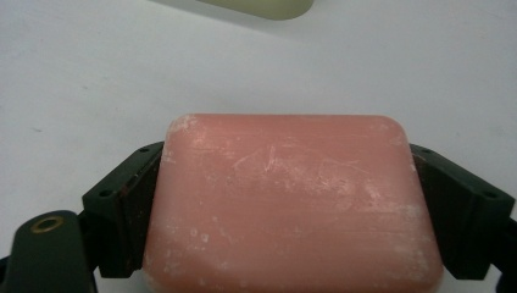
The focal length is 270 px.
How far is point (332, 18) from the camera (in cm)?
14.7
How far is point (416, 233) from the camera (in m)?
0.062
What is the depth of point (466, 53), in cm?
13.6
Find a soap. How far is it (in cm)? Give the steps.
Location: (289, 213)
Edges: (154, 202), (425, 204)
Span in the image = √((425 - 154)² + (204 - 202)²) = 271 px
Actual span ≈ 7.0 cm
Distance from the camera = focal length × actual span / span in the image = 270 × 7.0 / 271 = 7.0 cm
